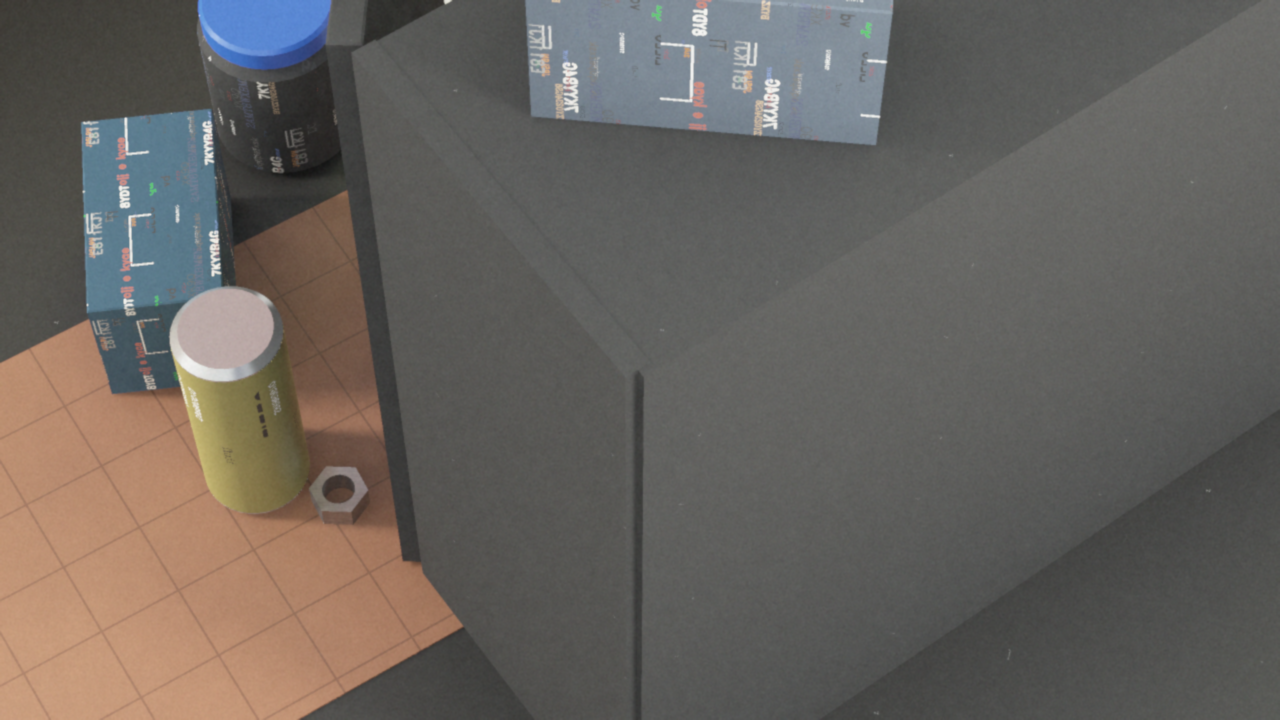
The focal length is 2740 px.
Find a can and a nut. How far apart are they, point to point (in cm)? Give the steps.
Can: at (241, 398), depth ≈ 128.3 cm
Nut: at (334, 482), depth ≈ 138.1 cm
Difference in the image plane ≈ 5.5 cm
Depth difference = 138.1 - 128.3 = 9.8 cm
Straight-line distance = √(difference in the image plane² + depth difference²) = √(5.5² + 9.8²) = 11.2 cm
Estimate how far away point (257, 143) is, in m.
1.468
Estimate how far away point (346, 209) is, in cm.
148.0
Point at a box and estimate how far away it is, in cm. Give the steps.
Position in the image: (151, 236)
Opposite edges: (149, 115), (167, 387)
Apparent span = √((167 - 149)² + (387 - 115)²) = 273 px
Actual span ≈ 14.1 cm
Distance = focal length × actual span / apparent span = 2740 × 14.1 / 273 = 141.5 cm
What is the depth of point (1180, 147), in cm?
108.4
